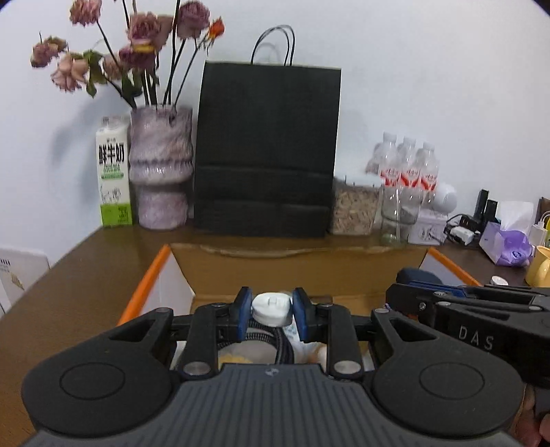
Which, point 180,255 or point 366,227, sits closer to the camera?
point 180,255

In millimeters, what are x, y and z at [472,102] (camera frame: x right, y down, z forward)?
(584, -372, 509)

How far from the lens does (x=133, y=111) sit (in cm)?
38.9

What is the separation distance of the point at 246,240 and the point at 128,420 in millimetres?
432

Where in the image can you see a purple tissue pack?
(505, 246)

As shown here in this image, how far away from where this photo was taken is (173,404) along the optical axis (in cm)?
4.3

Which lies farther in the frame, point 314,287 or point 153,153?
point 153,153

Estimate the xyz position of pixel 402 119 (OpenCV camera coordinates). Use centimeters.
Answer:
(31.7, -27.2, 53.0)

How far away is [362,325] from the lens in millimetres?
92

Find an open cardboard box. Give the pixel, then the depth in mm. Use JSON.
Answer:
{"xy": [179, 272], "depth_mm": 262}

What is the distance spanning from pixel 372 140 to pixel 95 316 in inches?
24.58

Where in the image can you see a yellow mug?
(540, 266)

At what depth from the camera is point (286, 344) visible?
143 mm

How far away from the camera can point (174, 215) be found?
0.481 metres

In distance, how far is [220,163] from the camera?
0.443 meters

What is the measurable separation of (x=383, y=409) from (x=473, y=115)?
82.8cm

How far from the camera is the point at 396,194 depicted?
502mm

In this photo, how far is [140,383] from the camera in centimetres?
4.7

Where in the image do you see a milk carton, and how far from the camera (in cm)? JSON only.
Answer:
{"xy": [113, 172], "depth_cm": 44.0}

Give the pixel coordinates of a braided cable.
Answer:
(275,339)

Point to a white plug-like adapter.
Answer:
(272,308)

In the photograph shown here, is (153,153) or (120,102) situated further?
(120,102)

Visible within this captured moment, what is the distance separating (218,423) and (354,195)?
48.4cm
